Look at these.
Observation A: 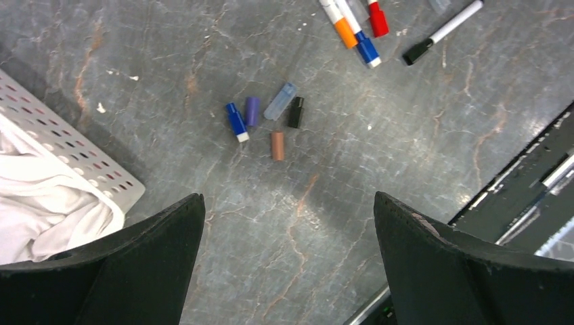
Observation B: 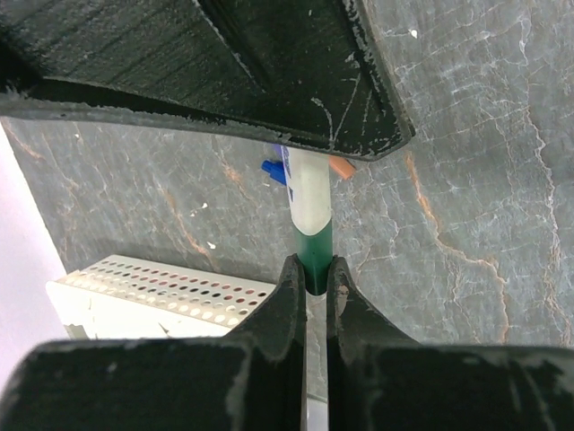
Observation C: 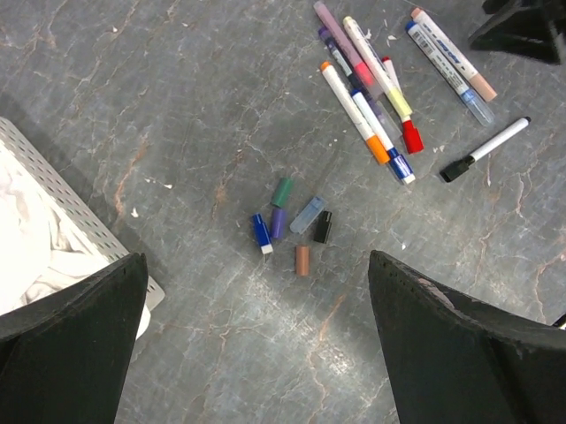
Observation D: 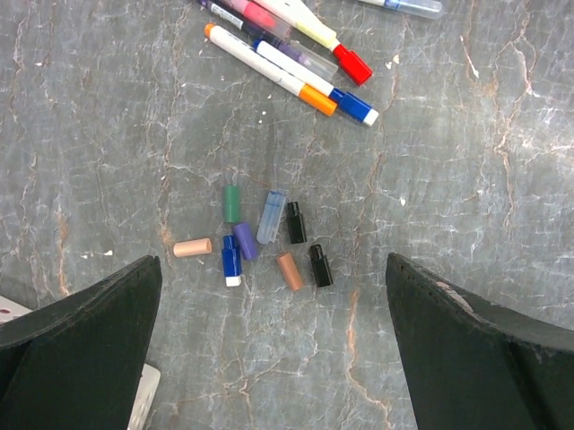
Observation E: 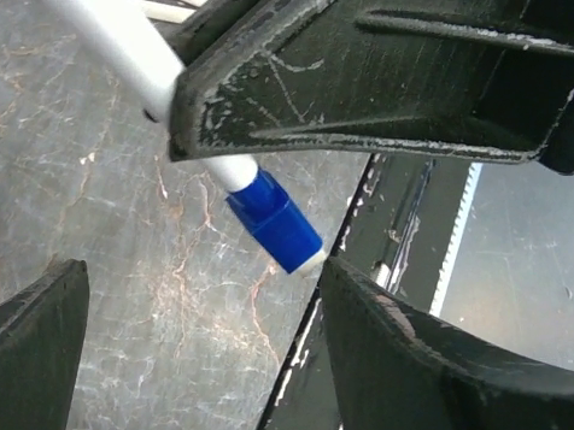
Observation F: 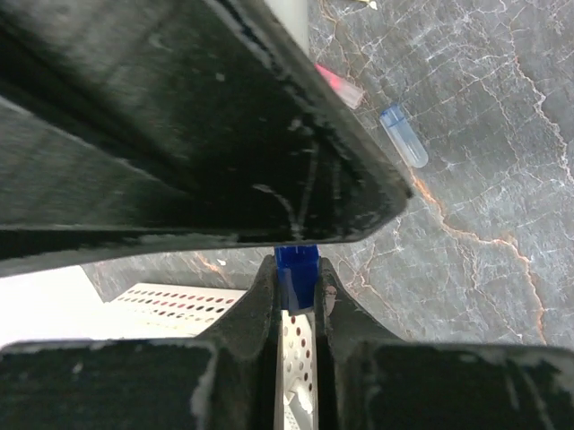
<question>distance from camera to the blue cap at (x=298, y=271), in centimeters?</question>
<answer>Approximately 11.8 centimeters.</answer>
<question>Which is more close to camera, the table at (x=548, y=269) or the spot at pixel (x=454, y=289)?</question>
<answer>The table at (x=548, y=269).</answer>
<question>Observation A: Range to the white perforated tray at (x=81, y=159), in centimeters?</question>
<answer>Approximately 25.9 centimeters.</answer>
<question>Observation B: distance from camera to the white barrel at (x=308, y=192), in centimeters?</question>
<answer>Approximately 10.9 centimeters.</answer>
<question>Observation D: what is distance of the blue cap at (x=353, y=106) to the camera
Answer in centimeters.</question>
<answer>Approximately 29.6 centimeters.</answer>
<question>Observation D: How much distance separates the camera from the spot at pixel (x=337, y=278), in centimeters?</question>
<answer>Approximately 32.0 centimeters.</answer>
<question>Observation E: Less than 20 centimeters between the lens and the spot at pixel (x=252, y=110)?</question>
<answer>Yes.</answer>
